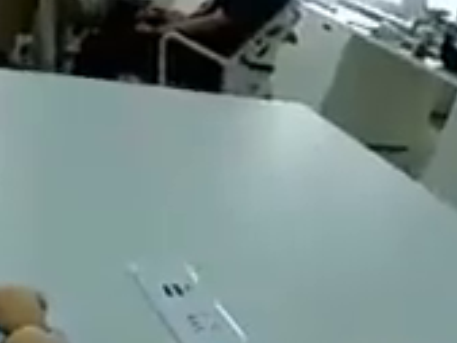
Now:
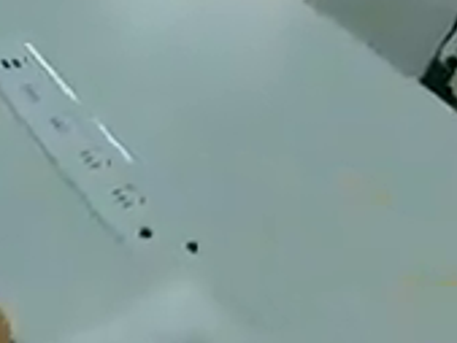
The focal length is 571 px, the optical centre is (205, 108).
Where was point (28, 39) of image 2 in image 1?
[187, 260]
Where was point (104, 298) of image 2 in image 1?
out of view
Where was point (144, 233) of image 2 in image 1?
out of view
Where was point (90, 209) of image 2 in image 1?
out of view
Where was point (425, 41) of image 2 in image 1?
out of view
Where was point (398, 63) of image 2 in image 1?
out of view
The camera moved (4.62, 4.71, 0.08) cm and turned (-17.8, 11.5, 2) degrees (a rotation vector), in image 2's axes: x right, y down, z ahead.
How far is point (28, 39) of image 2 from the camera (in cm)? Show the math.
In image 1: (187, 260)
Lens distortion: too large to triangulate
Depth ≈ 51.7 cm
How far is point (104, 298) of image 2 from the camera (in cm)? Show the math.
In image 1: out of view, so can't triangulate
Depth ≈ 31.7 cm
